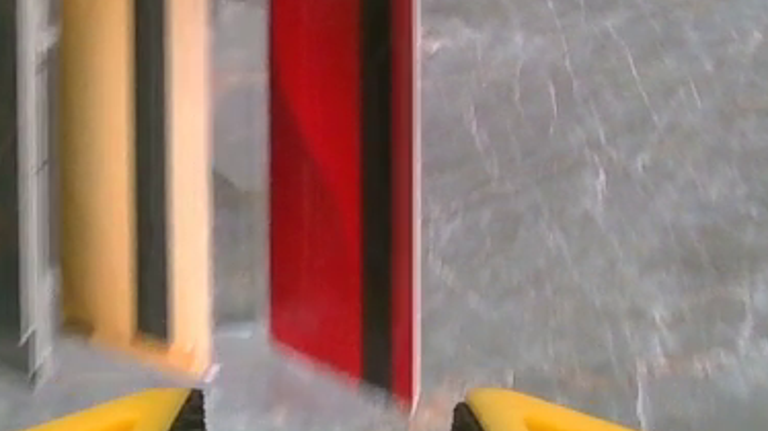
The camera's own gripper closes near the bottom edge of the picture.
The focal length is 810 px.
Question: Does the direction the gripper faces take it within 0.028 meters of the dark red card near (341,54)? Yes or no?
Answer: yes

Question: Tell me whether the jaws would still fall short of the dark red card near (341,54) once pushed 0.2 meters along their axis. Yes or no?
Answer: no

